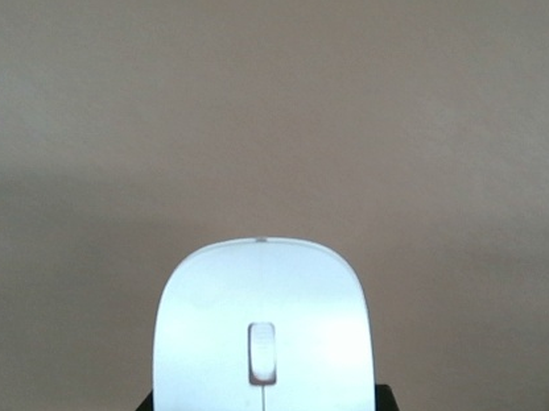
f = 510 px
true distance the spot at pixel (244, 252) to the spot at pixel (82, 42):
8 inches
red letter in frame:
no
